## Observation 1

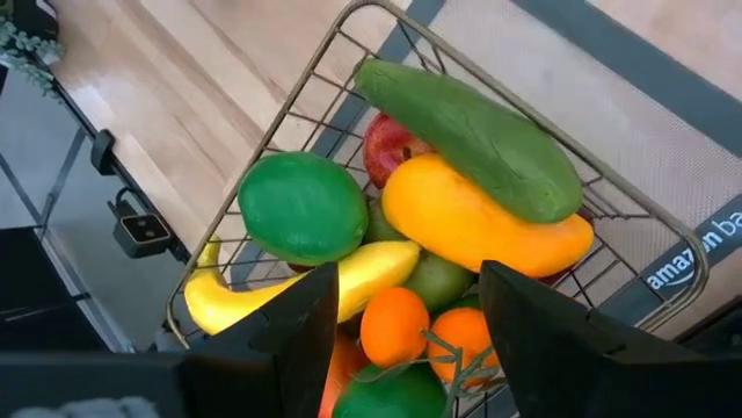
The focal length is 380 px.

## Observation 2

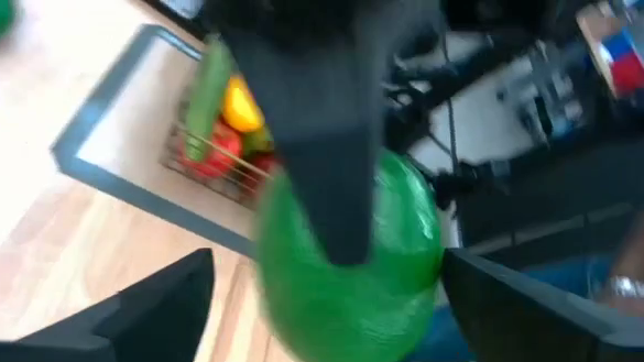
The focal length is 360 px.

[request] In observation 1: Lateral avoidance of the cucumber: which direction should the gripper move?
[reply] left
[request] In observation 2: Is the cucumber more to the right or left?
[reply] left
